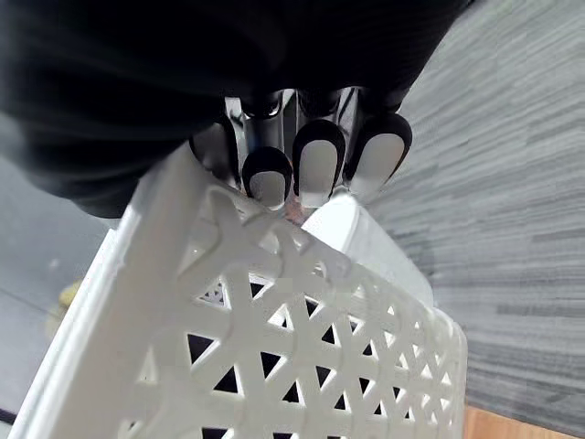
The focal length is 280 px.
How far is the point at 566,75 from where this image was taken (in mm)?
847

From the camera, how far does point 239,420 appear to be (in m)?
0.070

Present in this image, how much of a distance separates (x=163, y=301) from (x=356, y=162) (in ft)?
0.274

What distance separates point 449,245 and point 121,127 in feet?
3.380

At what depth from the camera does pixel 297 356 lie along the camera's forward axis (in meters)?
0.087

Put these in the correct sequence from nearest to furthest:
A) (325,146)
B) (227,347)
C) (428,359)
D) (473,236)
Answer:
(227,347)
(325,146)
(428,359)
(473,236)

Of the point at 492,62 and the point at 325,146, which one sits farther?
the point at 492,62

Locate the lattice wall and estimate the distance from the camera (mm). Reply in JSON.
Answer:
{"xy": [273, 338], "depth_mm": 82}

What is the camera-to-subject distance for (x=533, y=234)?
71.7 cm

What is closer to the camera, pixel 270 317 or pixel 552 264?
pixel 270 317

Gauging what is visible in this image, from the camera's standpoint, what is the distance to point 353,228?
760mm

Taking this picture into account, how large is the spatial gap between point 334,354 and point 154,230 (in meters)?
0.076

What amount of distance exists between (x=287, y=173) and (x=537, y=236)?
89.6 cm

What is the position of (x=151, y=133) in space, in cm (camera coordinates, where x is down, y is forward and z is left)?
(-1.8, 5.2, 2.5)

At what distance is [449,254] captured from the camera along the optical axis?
34.87 inches

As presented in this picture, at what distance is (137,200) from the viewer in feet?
0.204

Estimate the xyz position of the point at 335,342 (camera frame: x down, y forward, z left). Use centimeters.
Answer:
(4.2, 10.3, -1.9)

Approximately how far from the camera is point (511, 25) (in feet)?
3.966
